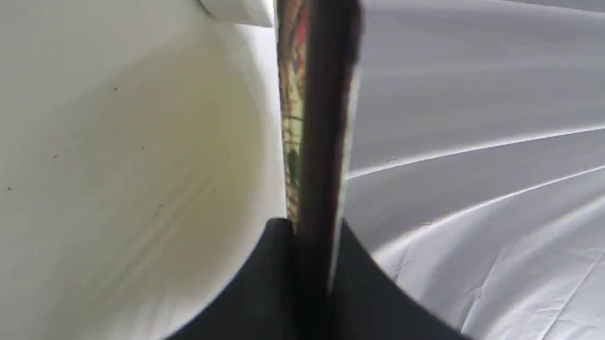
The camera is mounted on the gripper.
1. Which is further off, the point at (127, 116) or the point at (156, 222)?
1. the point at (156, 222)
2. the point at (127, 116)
1
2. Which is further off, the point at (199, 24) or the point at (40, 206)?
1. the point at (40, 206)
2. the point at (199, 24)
2
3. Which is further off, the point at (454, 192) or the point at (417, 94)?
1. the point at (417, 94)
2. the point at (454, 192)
2
